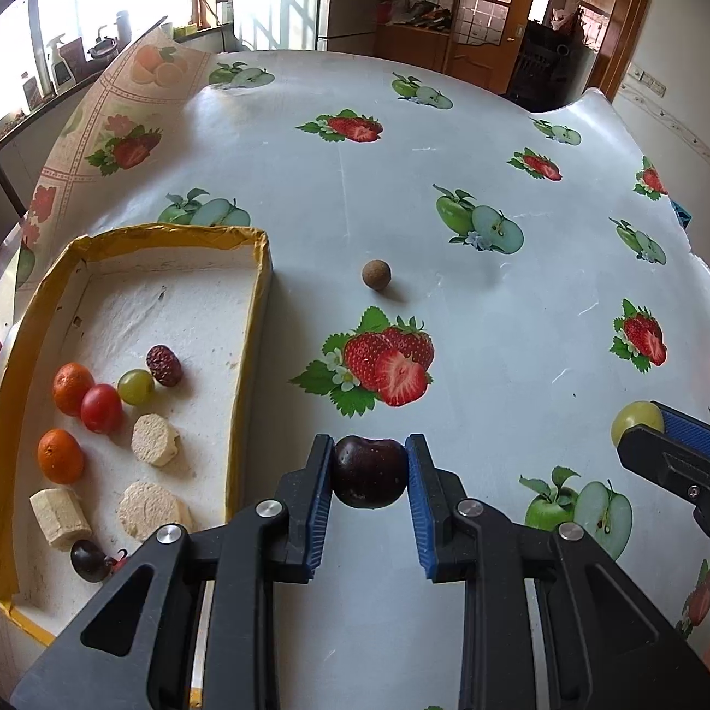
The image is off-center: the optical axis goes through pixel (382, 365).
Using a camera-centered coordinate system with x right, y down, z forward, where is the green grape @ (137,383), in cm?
(-14.3, 1.5, 17.4)
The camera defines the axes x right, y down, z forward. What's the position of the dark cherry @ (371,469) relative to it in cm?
(0.1, 3.6, 10.5)
